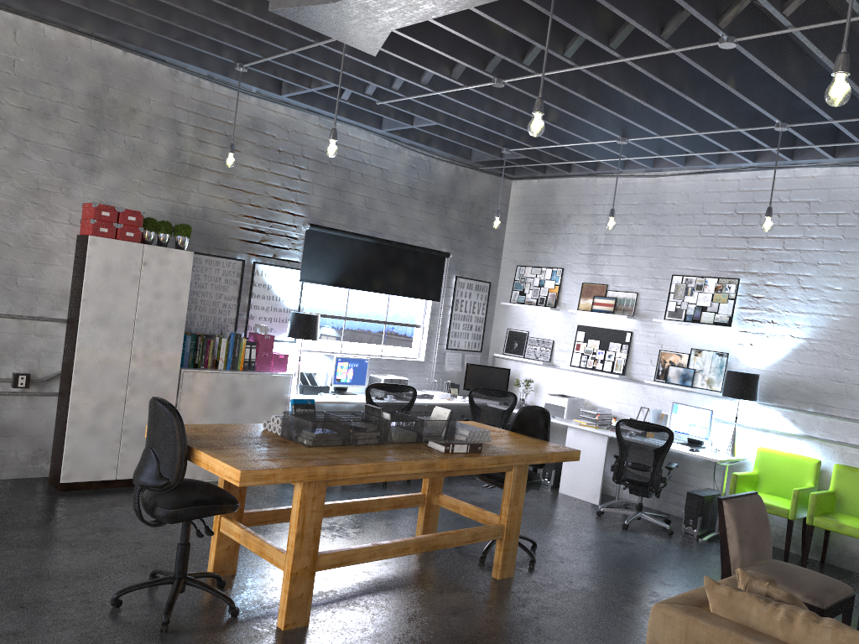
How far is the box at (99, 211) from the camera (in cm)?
600.5
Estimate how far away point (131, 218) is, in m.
6.08
